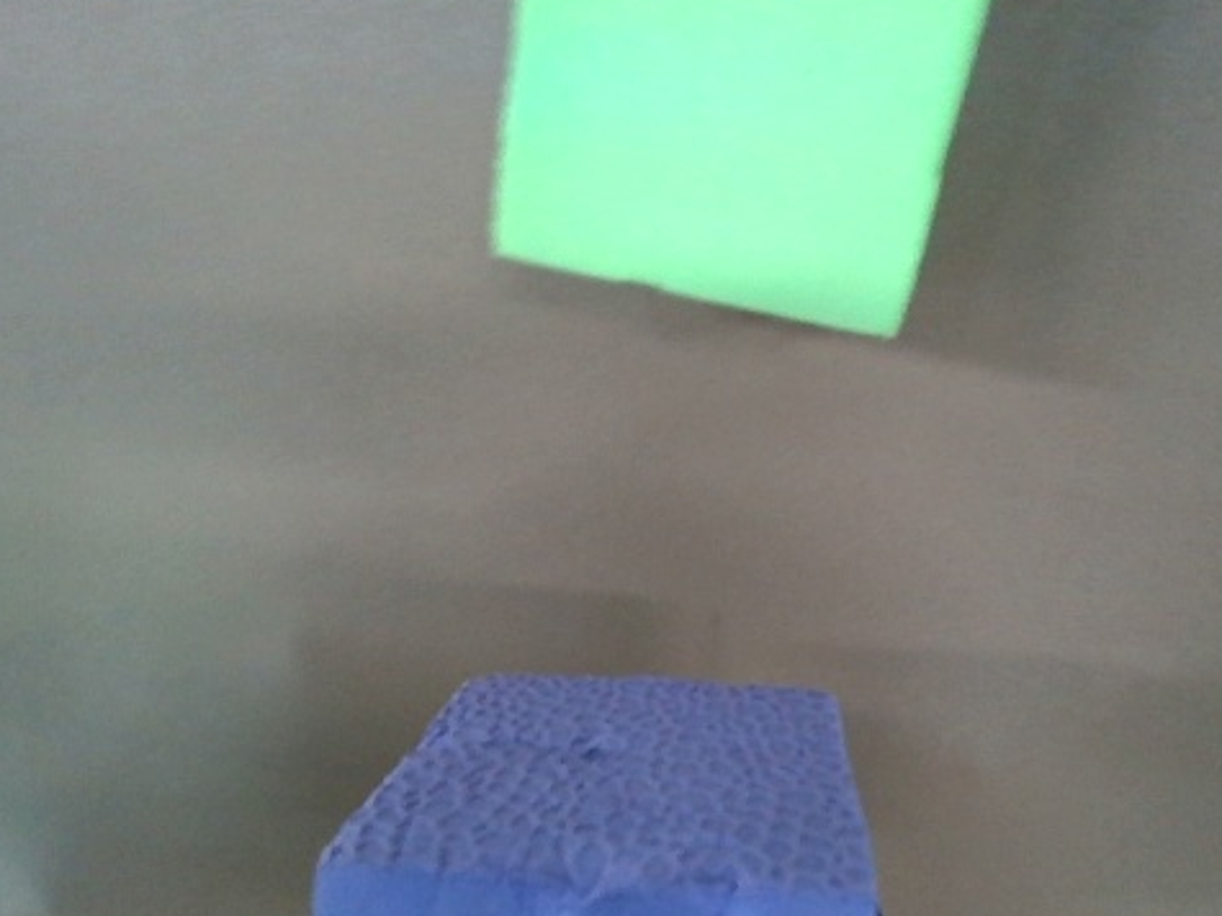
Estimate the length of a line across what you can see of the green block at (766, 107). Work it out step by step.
Actual size ≈ 5.8 cm
Opposite edges: (507, 77), (954, 130)
Size in pixels = √((954 - 507)² + (130 - 77)²) = 450 px
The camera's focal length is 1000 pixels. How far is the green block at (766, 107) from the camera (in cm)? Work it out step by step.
Depth = focal length · actual size / size in pixels = 1000 · 5.8 / 450 = 12.9 cm
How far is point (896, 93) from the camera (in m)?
0.12
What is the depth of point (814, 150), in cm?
12.7
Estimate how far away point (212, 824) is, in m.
0.28
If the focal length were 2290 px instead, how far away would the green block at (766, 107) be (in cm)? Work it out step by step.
Depth = focal length · actual size / size in pixels = 2290 · 5.8 / 450 = 29.5 cm
